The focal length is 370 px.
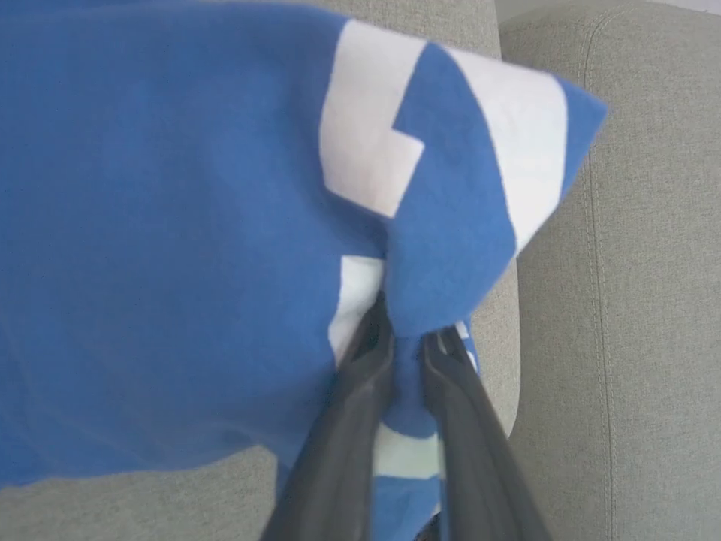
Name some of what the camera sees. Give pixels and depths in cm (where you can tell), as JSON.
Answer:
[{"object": "garment", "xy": [135, 225]}, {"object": "bench", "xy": [698, 300], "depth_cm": 28.5}]

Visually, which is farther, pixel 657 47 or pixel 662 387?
pixel 662 387

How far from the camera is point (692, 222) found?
276mm

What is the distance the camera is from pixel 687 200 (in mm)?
274

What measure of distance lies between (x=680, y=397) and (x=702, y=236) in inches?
5.55

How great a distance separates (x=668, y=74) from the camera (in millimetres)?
261

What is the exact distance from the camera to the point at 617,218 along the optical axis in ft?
0.892

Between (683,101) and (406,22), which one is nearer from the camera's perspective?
(406,22)

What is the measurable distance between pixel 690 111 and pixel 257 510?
1.320 ft

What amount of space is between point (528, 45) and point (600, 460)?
1.117 ft

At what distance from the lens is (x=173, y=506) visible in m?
0.158

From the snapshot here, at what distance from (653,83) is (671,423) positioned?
0.282 m

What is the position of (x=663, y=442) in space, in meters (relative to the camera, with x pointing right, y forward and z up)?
(0.259, 0.291, -0.148)

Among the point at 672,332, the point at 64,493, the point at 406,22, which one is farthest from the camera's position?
the point at 672,332

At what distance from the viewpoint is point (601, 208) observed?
0.270 meters

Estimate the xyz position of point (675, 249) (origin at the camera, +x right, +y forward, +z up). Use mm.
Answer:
(255, 276, 17)

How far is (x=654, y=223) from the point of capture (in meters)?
0.272

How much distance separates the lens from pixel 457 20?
19.6 centimetres
